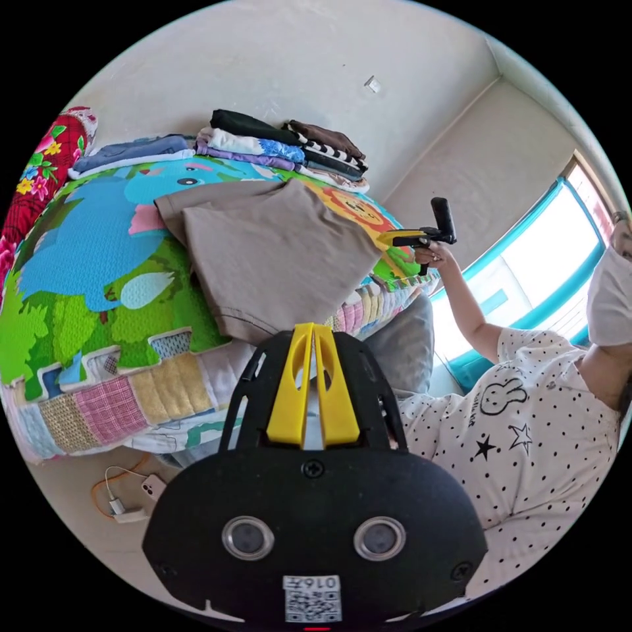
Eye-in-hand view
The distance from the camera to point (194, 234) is 205 millimetres.
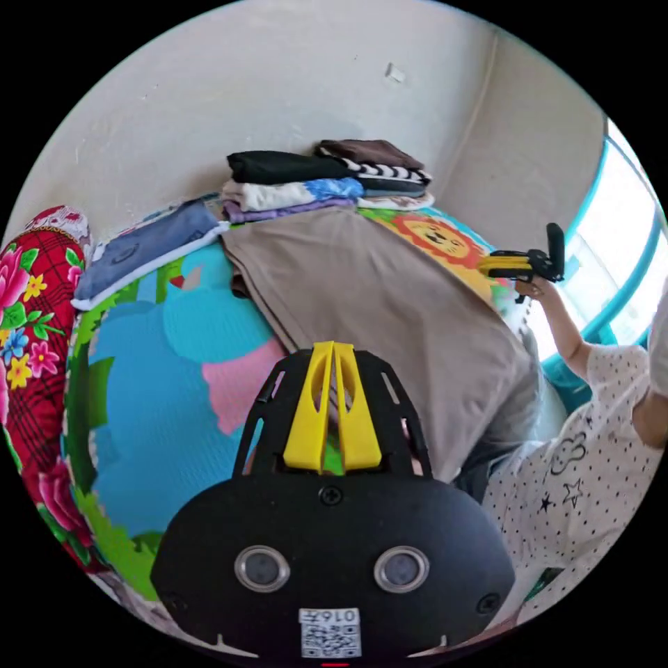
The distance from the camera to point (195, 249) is 370 millimetres.
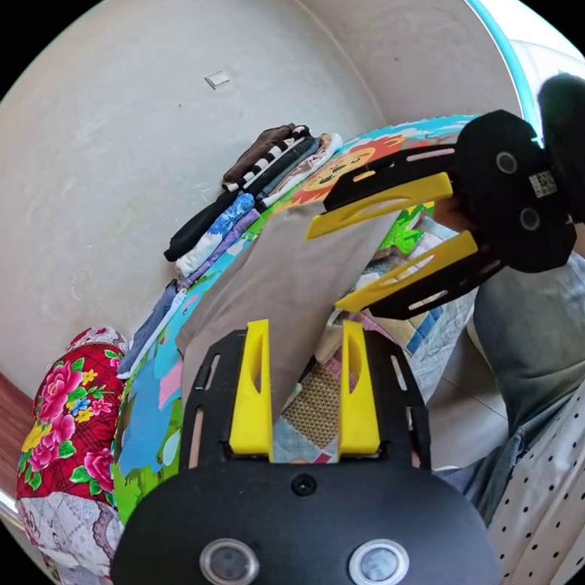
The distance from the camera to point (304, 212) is 478 millimetres.
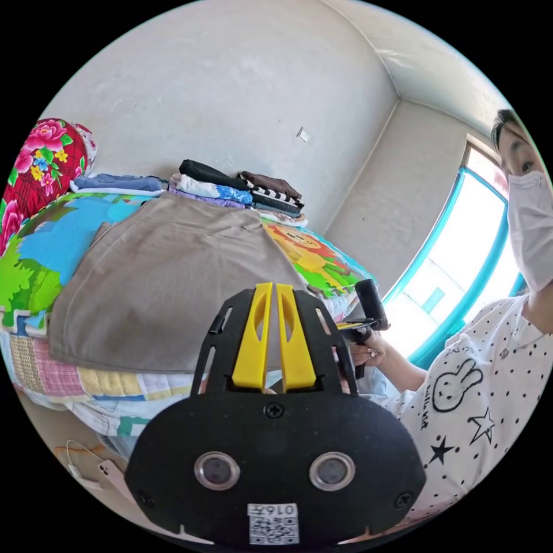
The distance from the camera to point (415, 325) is 1692 millimetres.
